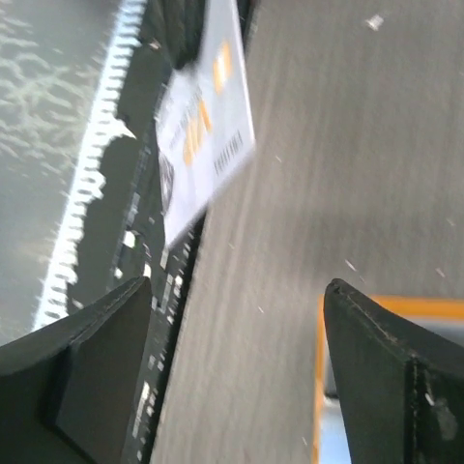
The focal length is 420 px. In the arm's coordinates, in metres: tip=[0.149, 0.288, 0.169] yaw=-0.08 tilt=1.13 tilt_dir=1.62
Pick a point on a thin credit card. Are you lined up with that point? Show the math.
Thin credit card: at (206, 135)
Spot straight below the gripper: (297, 313)
Gap right in the picture ≈ 0.004 m
Gap up in the picture ≈ 0.038 m
Picture right, in the arm's axes = (cos(yaw), sin(yaw)) = (cos(-0.08), sin(-0.08)) = (0.997, -0.080)
Picture up, in the arm's axes = (-sin(yaw), cos(yaw)) = (0.080, 0.997)
Move = gap right × picture right + gap up × picture up = 0.004 × (0.997, -0.080) + 0.038 × (0.080, 0.997) = (0.007, 0.038) m
New position = tip + move = (0.149, 0.288) + (0.007, 0.038) = (0.156, 0.326) m
Distance to move = √(0.007² + 0.038²) = 0.039 m
Lined up (within 0.02 m)? 0.039 ≥ 0.02, so no
